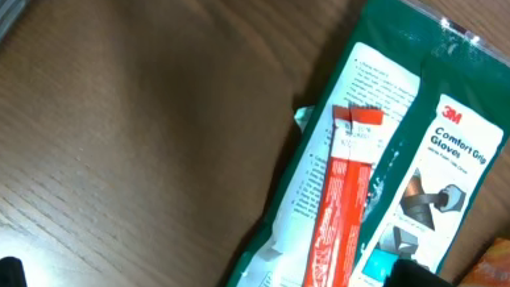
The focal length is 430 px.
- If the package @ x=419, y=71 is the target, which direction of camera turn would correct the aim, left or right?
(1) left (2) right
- (2) right
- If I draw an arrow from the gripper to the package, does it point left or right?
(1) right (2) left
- (1) right
